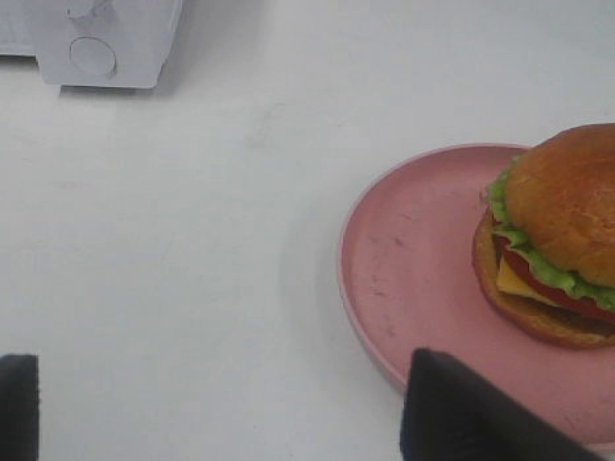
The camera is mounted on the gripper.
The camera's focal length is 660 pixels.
Q: Tell me: the pink plate or the burger, which is nearer the camera?
A: the burger
Q: How about the round button at 91,54, does it exceed 8 centimetres across? (Y/N)
A: N
Q: What's the z-distance of the round button at 91,54 from the camera? No need to be exact. Say it as you would aloud.
A: forty-eight centimetres
